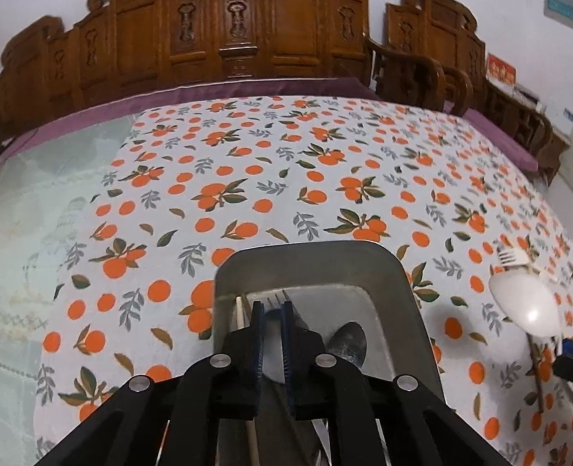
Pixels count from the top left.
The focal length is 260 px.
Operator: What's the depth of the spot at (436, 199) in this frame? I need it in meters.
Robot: Around 0.306 meters.
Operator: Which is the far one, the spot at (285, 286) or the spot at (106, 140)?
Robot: The spot at (106, 140).
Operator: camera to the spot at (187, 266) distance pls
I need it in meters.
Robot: Around 0.217 meters.
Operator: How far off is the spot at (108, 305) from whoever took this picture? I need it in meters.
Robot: Around 0.183 meters.
